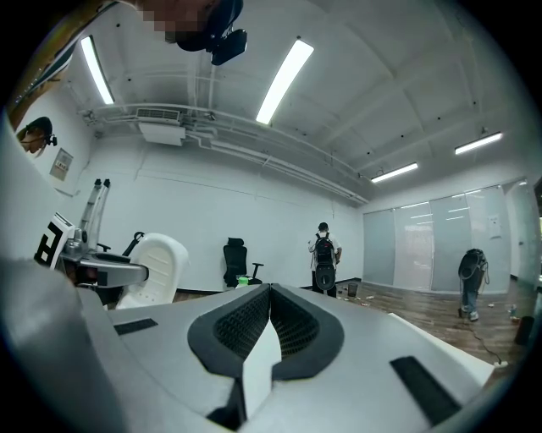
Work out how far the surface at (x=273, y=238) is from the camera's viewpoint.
approx. 2.80 m
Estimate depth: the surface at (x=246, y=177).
approx. 2.74 m
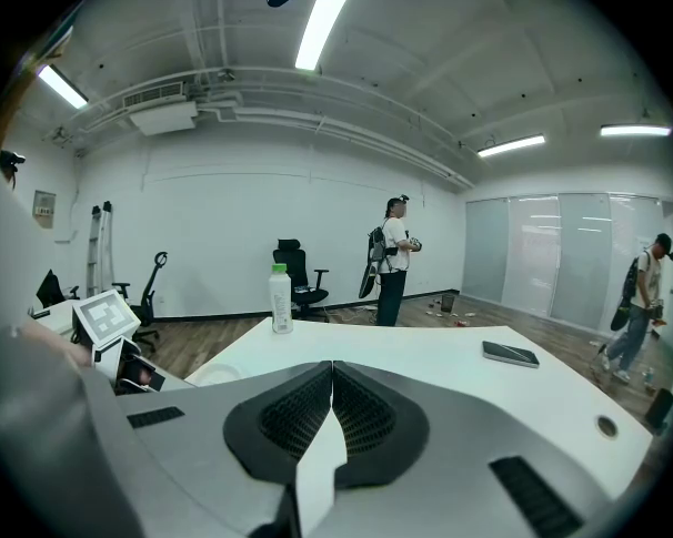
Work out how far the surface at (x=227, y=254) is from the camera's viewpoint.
approx. 2.11 m
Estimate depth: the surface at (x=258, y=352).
approx. 0.37 m
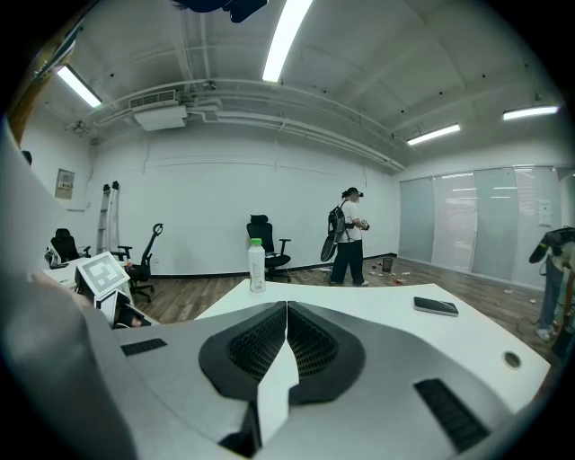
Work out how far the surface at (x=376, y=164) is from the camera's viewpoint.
approx. 3.44 m
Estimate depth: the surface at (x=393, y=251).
approx. 3.84 m
